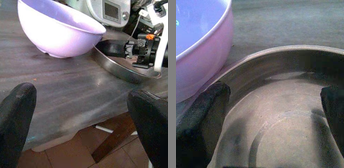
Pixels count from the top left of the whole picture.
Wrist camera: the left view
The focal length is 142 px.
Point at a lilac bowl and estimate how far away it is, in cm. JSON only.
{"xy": [57, 35], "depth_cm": 17.5}
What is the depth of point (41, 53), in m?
0.223
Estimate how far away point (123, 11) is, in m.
0.646
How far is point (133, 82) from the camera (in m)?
0.247
